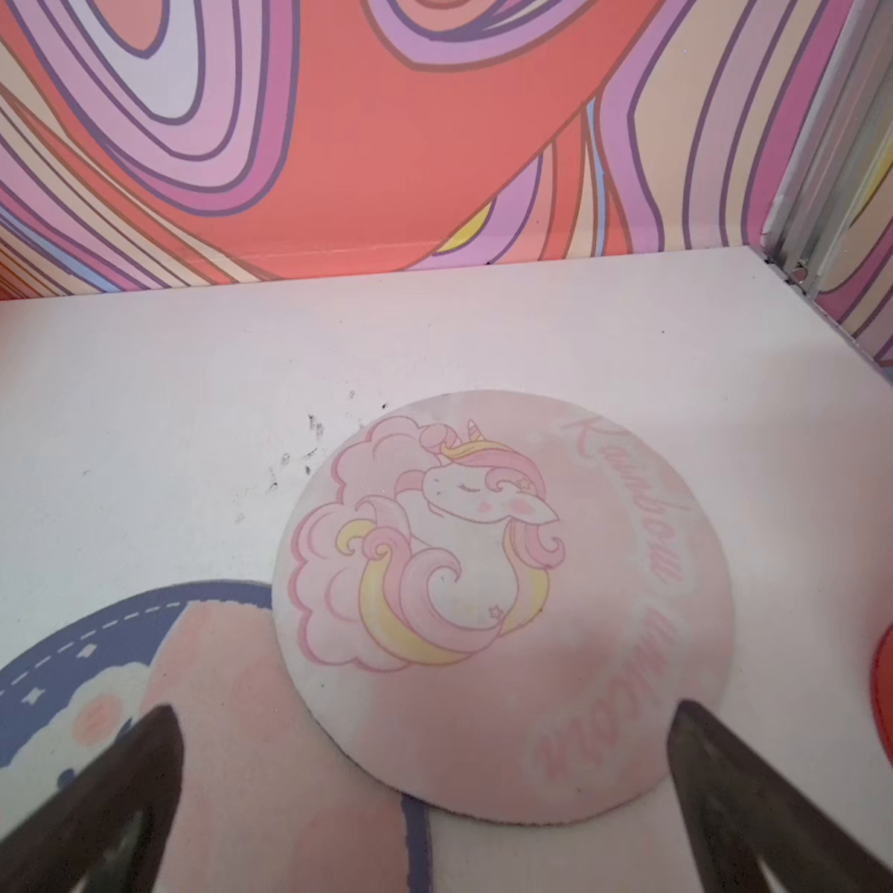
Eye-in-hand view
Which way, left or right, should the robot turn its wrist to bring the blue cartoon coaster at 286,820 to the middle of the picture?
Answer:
left
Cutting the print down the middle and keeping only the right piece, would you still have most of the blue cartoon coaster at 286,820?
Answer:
no
